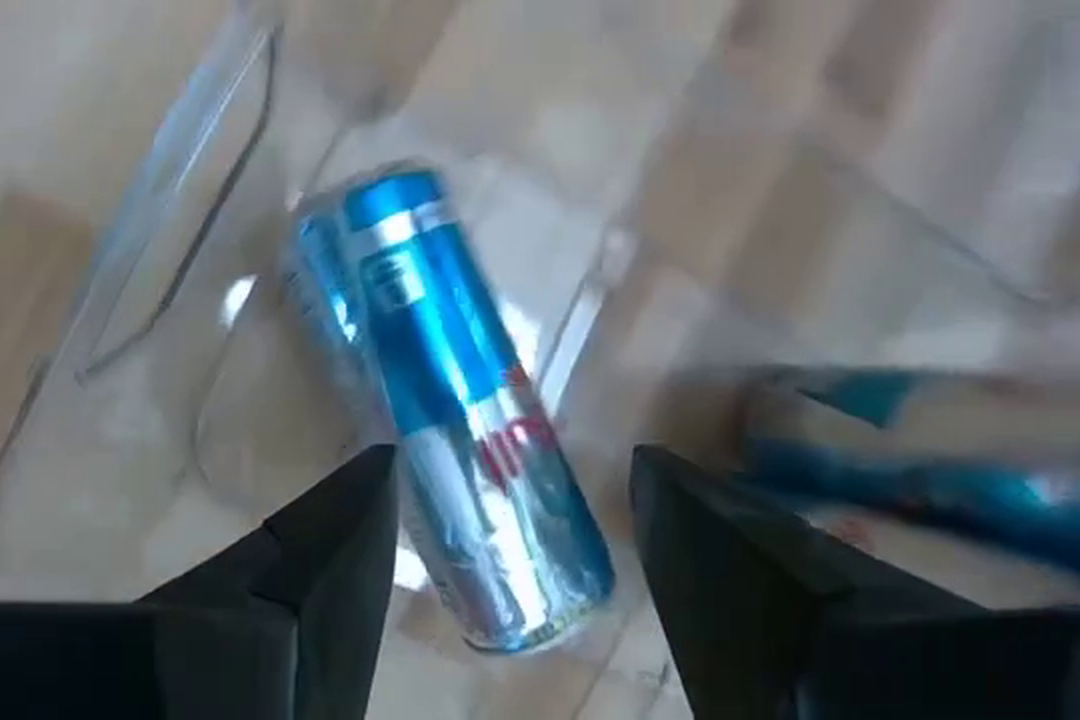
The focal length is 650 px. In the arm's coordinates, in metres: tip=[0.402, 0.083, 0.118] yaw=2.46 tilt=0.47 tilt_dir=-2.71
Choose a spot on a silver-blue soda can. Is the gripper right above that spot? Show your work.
Silver-blue soda can: at (503, 527)
Where the gripper would land: (442, 449)
Offset right in the image ≈ 0.015 m
Offset up in the image ≈ -0.020 m
Image right, in the arm's axes = (cos(yaw), sin(yaw)) = (cos(2.46), sin(2.46)) = (-0.777, 0.630)
Image up, in the arm's axes = (-sin(yaw), cos(yaw)) = (-0.630, -0.777)
Move = offset right · image right + offset up · image up = 0.015 · (-0.777, 0.630) + (-0.020) · (-0.630, -0.777) = (0.001, 0.025) m
Target = tip + move = (0.402, 0.083) + (0.001, 0.025) = (0.403, 0.108) m
Length of the move = √(0.001² + 0.025²) = 0.025 m
Lined up (within 0.02 m)? 0.025 ≥ 0.02, so no
